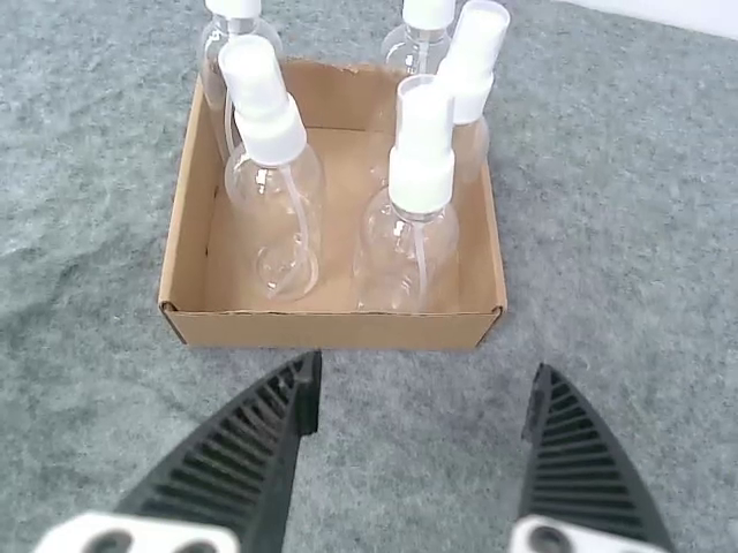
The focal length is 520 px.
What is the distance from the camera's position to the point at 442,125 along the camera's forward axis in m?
0.170

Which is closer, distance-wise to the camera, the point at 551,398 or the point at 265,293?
the point at 551,398

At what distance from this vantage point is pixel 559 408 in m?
0.108

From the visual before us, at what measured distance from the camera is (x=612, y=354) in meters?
0.282

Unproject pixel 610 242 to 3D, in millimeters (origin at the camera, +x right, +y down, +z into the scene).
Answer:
(151, -20, 324)

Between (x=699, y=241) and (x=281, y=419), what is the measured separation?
1.035 feet

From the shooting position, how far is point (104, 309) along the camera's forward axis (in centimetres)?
28.0

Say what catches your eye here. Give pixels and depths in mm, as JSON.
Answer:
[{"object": "box", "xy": [334, 328], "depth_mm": 252}, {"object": "bottles", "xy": [275, 202], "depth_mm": 218}]

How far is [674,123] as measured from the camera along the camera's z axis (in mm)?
376

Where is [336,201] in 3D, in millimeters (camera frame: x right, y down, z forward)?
(-18, -45, 320)

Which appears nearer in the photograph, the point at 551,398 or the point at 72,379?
the point at 551,398

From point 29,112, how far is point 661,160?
421 mm

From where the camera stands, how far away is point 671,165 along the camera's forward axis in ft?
1.169

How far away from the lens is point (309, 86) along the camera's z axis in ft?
1.066

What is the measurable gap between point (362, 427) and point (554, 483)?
0.572 feet

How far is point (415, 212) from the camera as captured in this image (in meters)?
0.197
